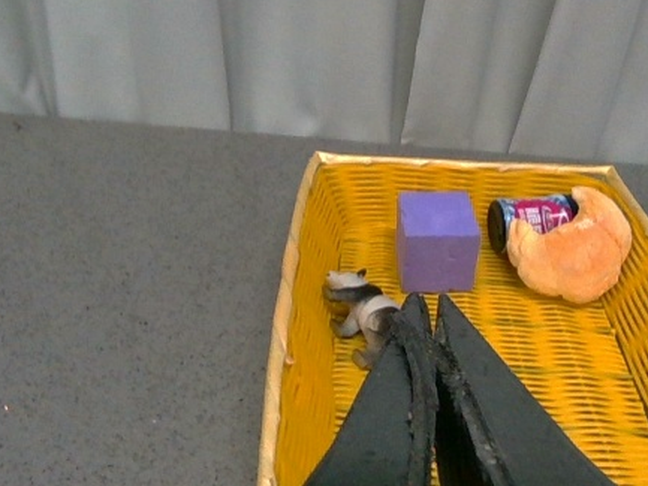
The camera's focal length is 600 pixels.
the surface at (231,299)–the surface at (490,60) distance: 0.364 m.
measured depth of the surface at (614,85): 0.599 m.
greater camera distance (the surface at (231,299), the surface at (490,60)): The surface at (490,60).
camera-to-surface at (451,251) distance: 0.449 m.
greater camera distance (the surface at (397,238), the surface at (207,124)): The surface at (207,124).
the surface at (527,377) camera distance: 0.418 m.
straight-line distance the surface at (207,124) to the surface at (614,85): 0.449 m.
